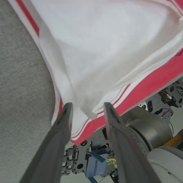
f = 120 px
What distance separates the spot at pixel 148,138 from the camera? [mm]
385

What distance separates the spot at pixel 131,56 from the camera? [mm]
148

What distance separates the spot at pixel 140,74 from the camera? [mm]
158

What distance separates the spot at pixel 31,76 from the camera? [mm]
114

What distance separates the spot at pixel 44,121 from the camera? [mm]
139

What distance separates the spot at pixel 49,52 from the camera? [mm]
112

